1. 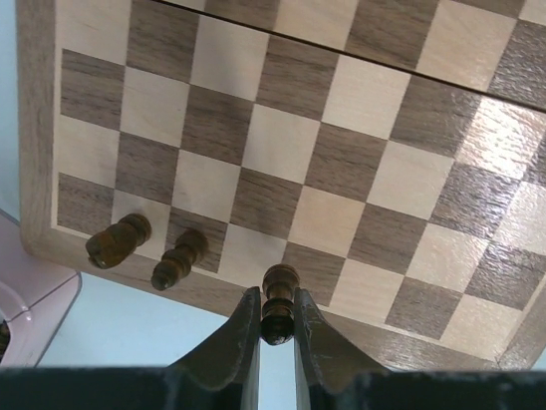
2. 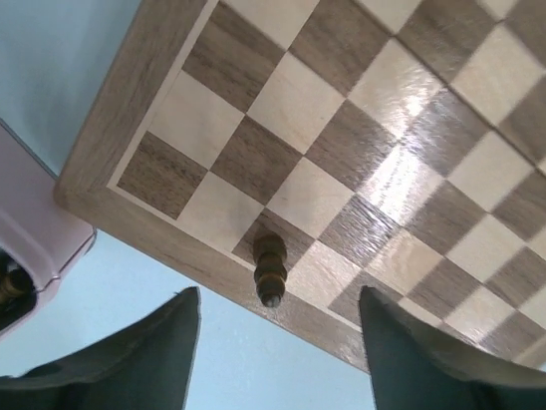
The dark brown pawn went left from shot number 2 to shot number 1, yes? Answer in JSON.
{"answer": "yes"}
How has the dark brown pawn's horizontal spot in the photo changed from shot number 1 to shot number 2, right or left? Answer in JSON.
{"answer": "right"}
